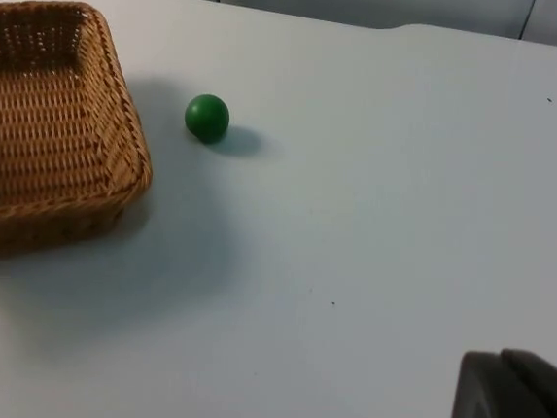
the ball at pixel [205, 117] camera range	22.2 inches
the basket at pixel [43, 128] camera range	22.8 inches
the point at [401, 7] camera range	31.8 inches
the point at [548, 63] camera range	27.5 inches
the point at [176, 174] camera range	21.9 inches
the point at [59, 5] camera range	23.7 inches
